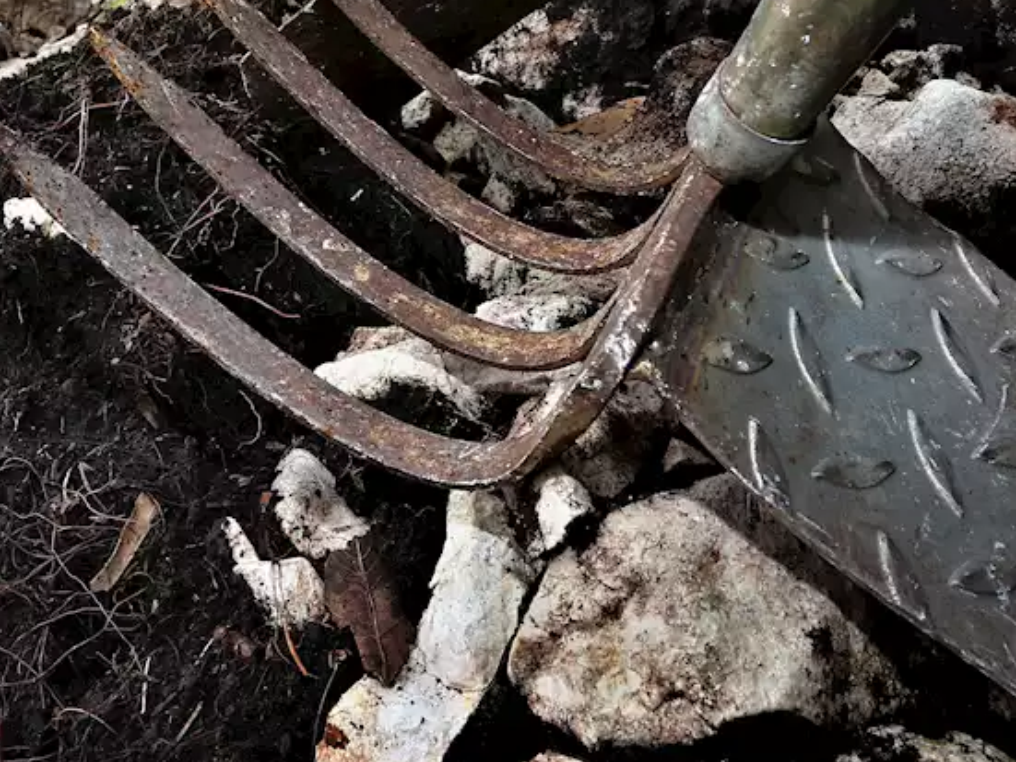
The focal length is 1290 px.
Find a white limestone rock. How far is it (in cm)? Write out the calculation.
Pixel: (690, 637)
Edges: (524, 622), (884, 655)
Size in the image = √((884 - 524)² + (655 - 622)²) = 362 px
True size ≈ 11.0 cm
Depth = focal length × true size / size in the image = 1290 × 11.0 / 362 = 39.2 cm
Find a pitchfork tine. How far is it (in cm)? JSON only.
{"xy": [332, 401], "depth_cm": 43.6}
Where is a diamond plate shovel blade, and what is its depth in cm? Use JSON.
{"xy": [1000, 486], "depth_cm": 39.1}
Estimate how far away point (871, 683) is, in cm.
39.2
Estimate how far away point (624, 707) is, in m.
0.385
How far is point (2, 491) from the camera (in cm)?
49.1
